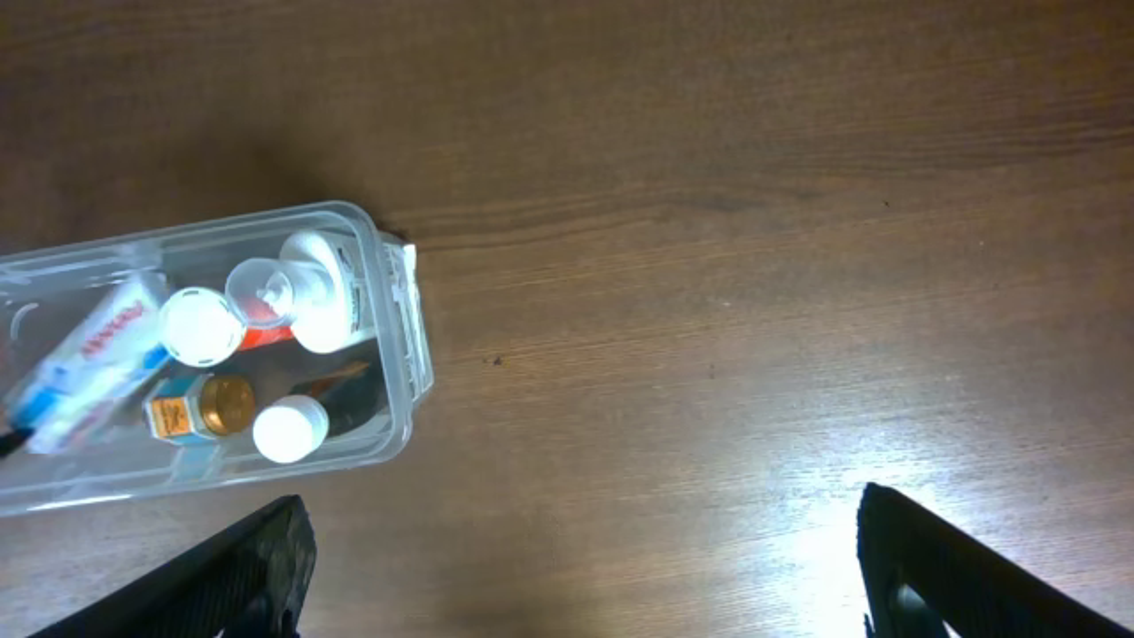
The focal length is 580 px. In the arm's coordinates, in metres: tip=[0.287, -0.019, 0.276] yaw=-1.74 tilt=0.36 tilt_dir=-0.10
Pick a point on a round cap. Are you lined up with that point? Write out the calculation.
Round cap: pixel (202, 328)
Going straight down, the gripper lands at: (575, 338)
Error right in the image ≈ -0.158 m
Error up in the image ≈ 0.019 m
Image right, in the arm's axes = (cos(yaw), sin(yaw)) = (cos(-1.74), sin(-1.74)) = (-0.168, -0.986)
Image up, in the arm's axes = (-sin(yaw), cos(yaw)) = (0.986, -0.168)
Move = error right · image right + error up · image up = -0.158 · (-0.168, -0.986) + 0.019 · (0.986, -0.168) = (0.045, 0.153) m
Target = tip + move = (0.287, -0.019) + (0.045, 0.153) = (0.332, 0.134) m
Length of the move = √(0.045² + 0.153²) = 0.159 m
Lined up (within 0.02 m)? 0.159 ≥ 0.02, so no
